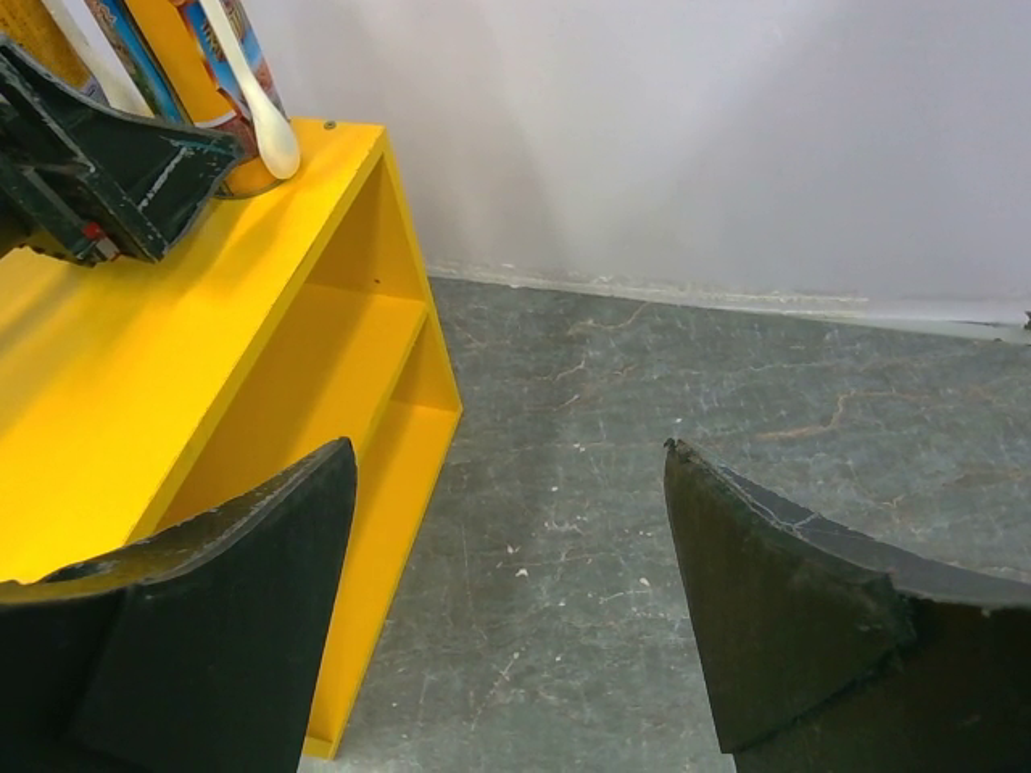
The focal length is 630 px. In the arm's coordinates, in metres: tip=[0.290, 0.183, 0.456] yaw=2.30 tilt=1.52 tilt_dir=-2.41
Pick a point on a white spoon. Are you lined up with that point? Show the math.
White spoon: pixel (277, 140)
Spot straight below the gripper: (561, 731)
Offset right in the image ≈ -0.132 m
Offset up in the image ≈ 0.238 m
Image right, in the arm's axes = (cos(yaw), sin(yaw)) = (cos(2.30), sin(2.30)) = (-0.666, 0.746)
Image up, in the arm's axes = (-sin(yaw), cos(yaw)) = (-0.746, -0.666)
Move = offset right × image right + offset up × image up = -0.132 × (-0.666, 0.746) + 0.238 × (-0.746, -0.666) = (-0.090, -0.257) m
Target = tip + move = (0.290, 0.183) + (-0.090, -0.257) = (0.200, -0.074) m
Length of the move = √((-0.090)² + (-0.257)²) = 0.272 m
Lined up (within 0.02 m)? 0.272 ≥ 0.02, so no
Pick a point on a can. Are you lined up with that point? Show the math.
Can: pixel (163, 39)
Spot straight below the gripper: (561, 731)
Offset right in the image ≈ -0.162 m
Offset up in the image ≈ 0.231 m
Image right, in the arm's axes = (cos(yaw), sin(yaw)) = (cos(2.30), sin(2.30)) = (-0.666, 0.746)
Image up, in the arm's axes = (-sin(yaw), cos(yaw)) = (-0.746, -0.666)
Move = offset right × image right + offset up × image up = -0.162 × (-0.666, 0.746) + 0.231 × (-0.746, -0.666) = (-0.064, -0.275) m
Target = tip + move = (0.290, 0.183) + (-0.064, -0.275) = (0.226, -0.092) m
Length of the move = √((-0.064)² + (-0.275)²) = 0.282 m
Lined up (within 0.02 m)? 0.282 ≥ 0.02, so no
